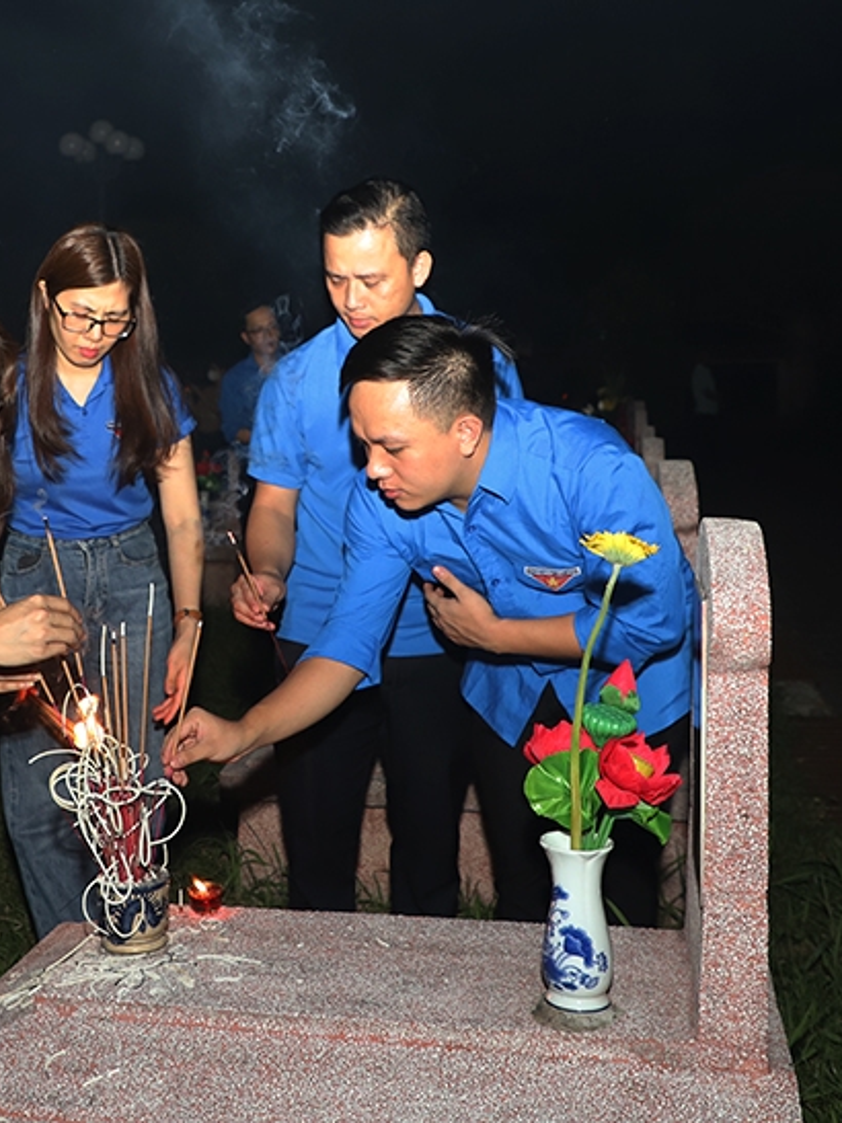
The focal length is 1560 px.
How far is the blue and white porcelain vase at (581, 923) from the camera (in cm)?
208.8
